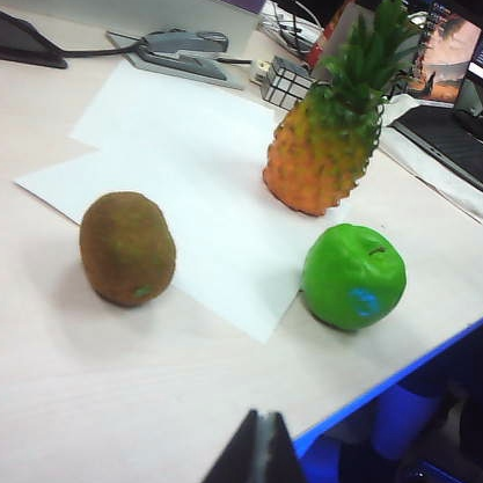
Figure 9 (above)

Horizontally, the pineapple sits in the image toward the right.
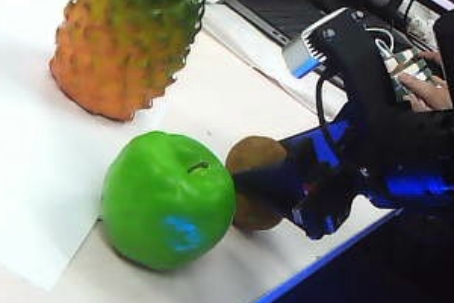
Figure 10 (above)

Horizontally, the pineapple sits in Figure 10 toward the left.
